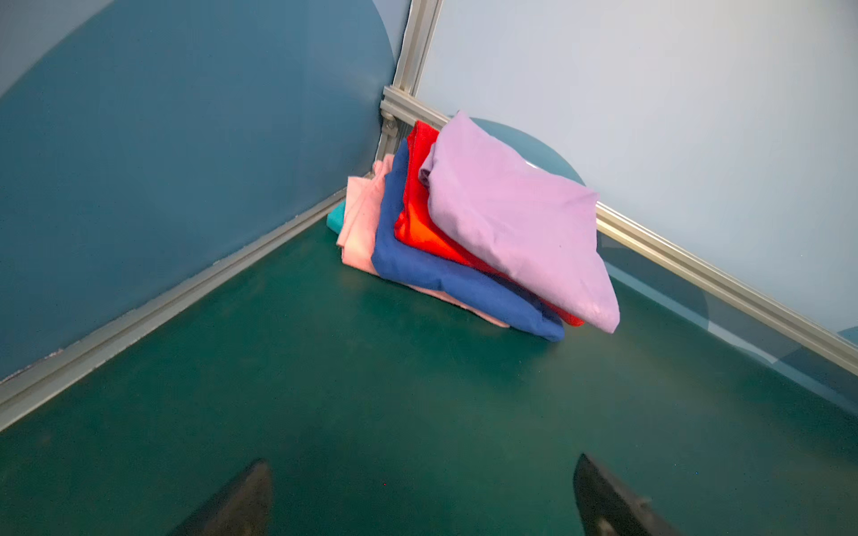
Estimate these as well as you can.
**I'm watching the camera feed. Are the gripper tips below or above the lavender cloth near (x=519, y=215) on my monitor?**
Below

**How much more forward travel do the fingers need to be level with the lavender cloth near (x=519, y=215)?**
Approx. 22.4 centimeters

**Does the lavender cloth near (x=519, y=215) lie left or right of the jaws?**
Right

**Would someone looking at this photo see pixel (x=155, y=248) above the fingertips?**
Yes

